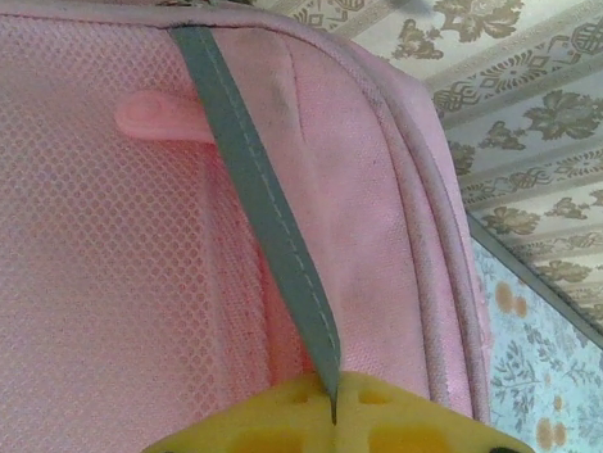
[INFO] the grey strap located at [257, 186] camera range: 3.8 in
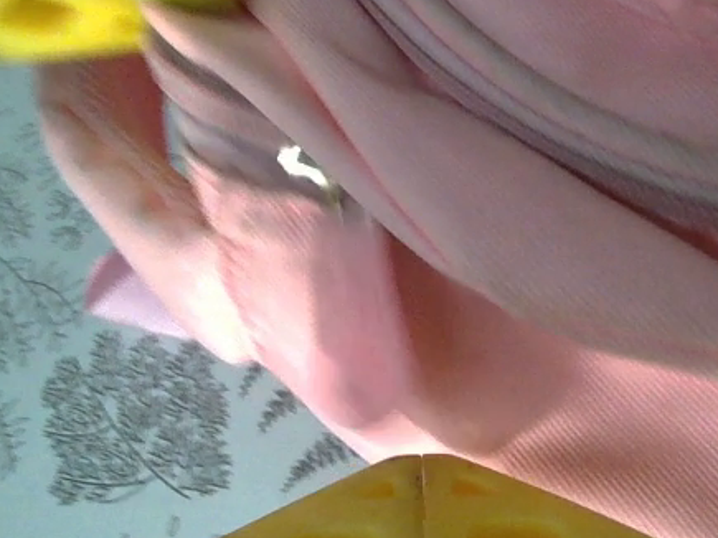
[INFO] the spot at pixel [405, 535] camera range: 2.7 in
